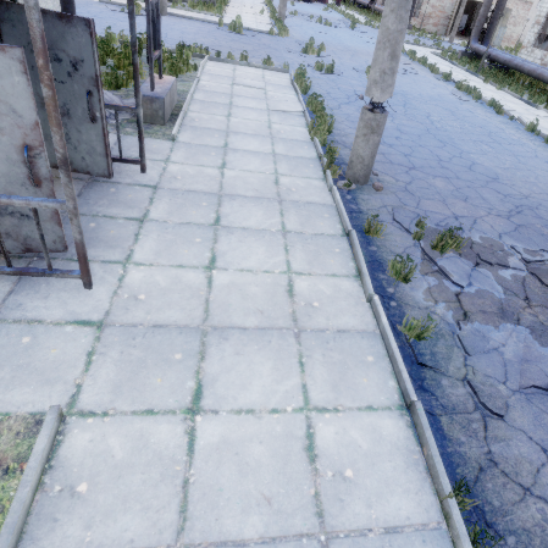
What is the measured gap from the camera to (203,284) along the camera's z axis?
4831 mm

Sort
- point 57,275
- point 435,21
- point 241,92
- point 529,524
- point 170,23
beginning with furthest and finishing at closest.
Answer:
point 435,21
point 170,23
point 241,92
point 57,275
point 529,524

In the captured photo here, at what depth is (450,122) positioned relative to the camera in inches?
494

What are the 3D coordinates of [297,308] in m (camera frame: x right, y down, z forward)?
(0.30, 0.40, 4.70)

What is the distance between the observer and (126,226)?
5.57 m

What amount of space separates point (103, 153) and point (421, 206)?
219 inches

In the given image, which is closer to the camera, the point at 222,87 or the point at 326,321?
the point at 326,321

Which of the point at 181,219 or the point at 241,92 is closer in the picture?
the point at 181,219

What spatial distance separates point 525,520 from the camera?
3.09 meters

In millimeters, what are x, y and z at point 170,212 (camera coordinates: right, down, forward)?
(-1511, -924, 5966)

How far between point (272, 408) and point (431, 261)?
141 inches

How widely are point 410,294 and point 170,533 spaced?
3.76 metres

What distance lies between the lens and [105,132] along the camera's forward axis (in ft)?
19.2

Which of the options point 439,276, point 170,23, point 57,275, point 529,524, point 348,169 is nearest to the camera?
point 529,524

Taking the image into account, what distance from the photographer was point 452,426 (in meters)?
3.68

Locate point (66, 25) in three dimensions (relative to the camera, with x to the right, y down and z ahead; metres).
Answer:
(-2.56, -3.12, 5.03)

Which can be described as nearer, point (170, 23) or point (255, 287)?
point (255, 287)

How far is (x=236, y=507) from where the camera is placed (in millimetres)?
3008

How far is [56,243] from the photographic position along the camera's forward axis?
4754 mm

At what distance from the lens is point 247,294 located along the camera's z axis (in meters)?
4.78

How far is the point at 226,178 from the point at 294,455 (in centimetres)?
504

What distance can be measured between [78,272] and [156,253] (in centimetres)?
100

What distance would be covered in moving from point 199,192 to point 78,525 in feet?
15.8
